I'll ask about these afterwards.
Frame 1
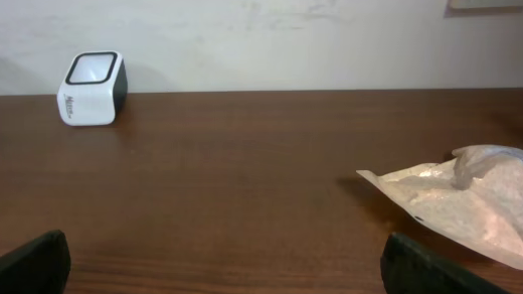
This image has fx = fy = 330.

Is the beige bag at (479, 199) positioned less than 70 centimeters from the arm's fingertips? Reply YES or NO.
YES

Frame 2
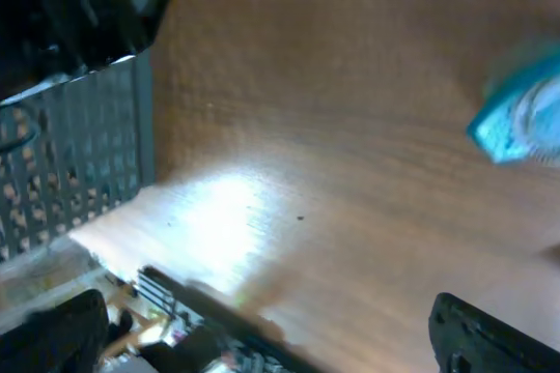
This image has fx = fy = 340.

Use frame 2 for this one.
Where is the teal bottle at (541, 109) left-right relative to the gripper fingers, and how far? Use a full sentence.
The left-right offset of the teal bottle at (541, 109) with respect to the end effector is 10.4 centimeters right.

